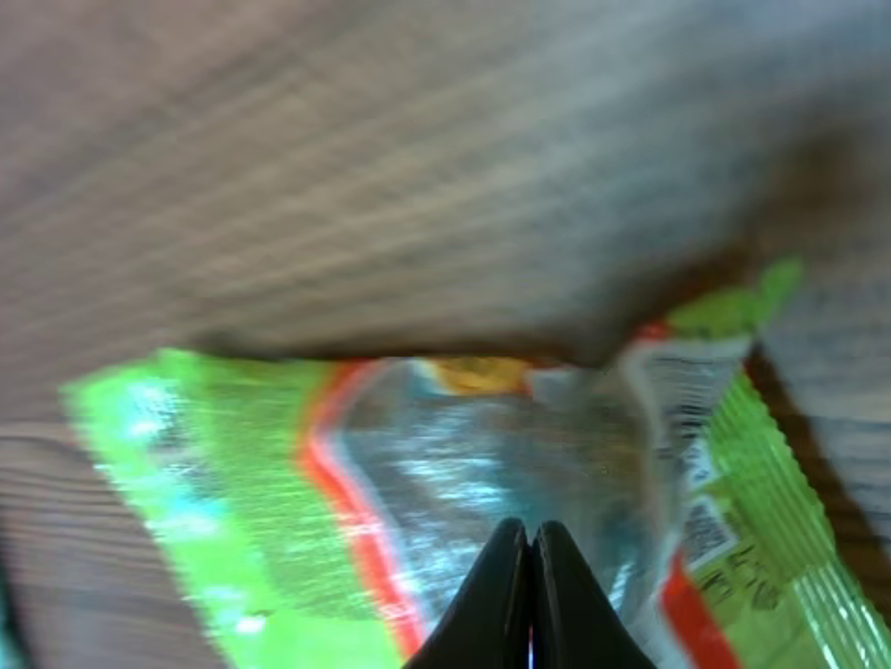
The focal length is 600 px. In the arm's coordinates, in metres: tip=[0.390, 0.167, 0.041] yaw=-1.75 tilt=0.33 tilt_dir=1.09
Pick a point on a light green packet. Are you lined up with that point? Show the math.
Light green packet: at (758, 573)
Going straight down, the gripper lands at: (584, 435)
Offset right in the picture: about 0.039 m
Offset up in the picture: about -0.025 m
Picture right, in the arm's axes = (cos(yaw), sin(yaw)) = (cos(-1.75), sin(-1.75)) = (-0.178, -0.984)
Picture up, in the arm's axes = (-sin(yaw), cos(yaw)) = (0.984, -0.178)
Move = offset right * picture right + offset up * picture up = 0.039 * (-0.178, -0.984) + (-0.025) * (0.984, -0.178) = (-0.032, -0.034) m
Goal = tip + move = (0.390, 0.167) + (-0.032, -0.034) = (0.358, 0.133) m
Length of the move = sqrt((-0.032)^2 + (-0.034)^2) = 0.047 m
Lined up (within 0.02 m)? 0.047 >= 0.02, so no
